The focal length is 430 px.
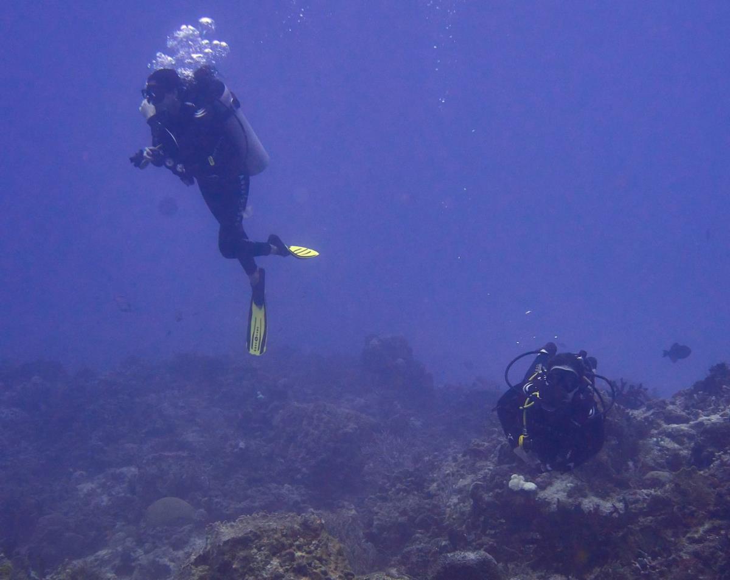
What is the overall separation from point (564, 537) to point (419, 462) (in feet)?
22.7

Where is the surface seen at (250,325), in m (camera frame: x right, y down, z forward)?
(-2.11, 0.66, 7.95)

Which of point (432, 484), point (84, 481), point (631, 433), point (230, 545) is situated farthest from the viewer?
point (84, 481)

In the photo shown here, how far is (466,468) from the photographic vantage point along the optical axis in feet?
27.4

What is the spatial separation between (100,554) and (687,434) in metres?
10.8

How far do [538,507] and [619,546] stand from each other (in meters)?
0.97

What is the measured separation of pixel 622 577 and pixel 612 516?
838 millimetres

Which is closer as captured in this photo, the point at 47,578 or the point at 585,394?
the point at 585,394

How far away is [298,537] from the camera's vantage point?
380cm

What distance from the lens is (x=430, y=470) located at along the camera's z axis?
9531mm

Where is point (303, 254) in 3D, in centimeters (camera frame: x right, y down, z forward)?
(-116, -68, 817)

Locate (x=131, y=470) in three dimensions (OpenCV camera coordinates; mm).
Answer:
(-6661, 5158, 12336)

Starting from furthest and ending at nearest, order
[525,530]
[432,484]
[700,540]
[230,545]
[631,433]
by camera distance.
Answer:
[432,484], [631,433], [525,530], [700,540], [230,545]

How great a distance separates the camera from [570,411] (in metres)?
5.14

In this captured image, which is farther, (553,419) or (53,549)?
(53,549)

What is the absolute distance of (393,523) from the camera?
692 cm

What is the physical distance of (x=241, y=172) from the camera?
719cm

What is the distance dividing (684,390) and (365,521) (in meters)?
9.03

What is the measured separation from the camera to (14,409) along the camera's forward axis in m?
17.2

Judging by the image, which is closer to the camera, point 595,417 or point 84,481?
point 595,417

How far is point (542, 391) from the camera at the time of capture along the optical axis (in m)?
5.20

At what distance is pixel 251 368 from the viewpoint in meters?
20.0

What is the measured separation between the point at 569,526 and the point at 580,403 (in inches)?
55.4
